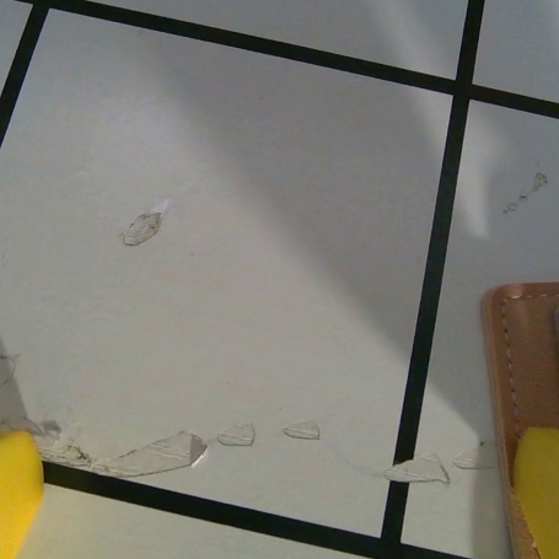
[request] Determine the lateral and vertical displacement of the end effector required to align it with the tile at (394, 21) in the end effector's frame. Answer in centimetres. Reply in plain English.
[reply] In the end effector's frame, pointing the fingers straight at the tile at (394, 21) calls for a shift of 2.8 cm right and 7.5 cm up.
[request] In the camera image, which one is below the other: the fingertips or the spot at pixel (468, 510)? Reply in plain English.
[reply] In the camera image, the spot at pixel (468, 510) is below the fingertips.
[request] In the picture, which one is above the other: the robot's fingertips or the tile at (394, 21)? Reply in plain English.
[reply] In the picture, the tile at (394, 21) is above the robot's fingertips.
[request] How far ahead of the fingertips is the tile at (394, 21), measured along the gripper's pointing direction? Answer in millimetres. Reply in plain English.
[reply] Measured along the approach axis, the fingertips are short of the tile at (394, 21) by 60 mm.
